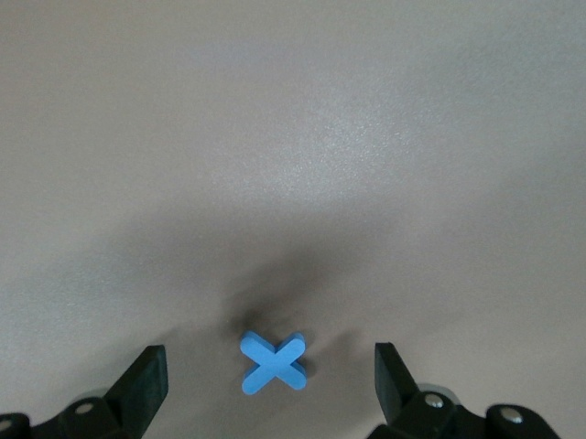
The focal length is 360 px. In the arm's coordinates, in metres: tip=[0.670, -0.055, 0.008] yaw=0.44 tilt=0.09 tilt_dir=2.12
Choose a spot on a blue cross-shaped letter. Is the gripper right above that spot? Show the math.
Blue cross-shaped letter: at (273, 361)
Going straight down, the gripper lands at: (272, 344)
Gap right in the picture: about 0.001 m
Gap up in the picture: about -0.008 m
Picture right, in the arm's axes = (cos(yaw), sin(yaw)) = (cos(0.44), sin(0.44)) = (0.905, 0.426)
Picture up, in the arm's axes = (-sin(yaw), cos(yaw)) = (-0.426, 0.905)
Move = gap right * picture right + gap up * picture up = 0.001 * (0.905, 0.426) + (-0.008) * (-0.426, 0.905) = (0.004, -0.007) m
Target = tip + move = (0.670, -0.055) + (0.004, -0.007) = (0.674, -0.062) m
Distance to move = sqrt(0.004^2 + (-0.007)^2) = 0.008 m
Lined up (within 0.02 m)? 0.008 < 0.02, so yes
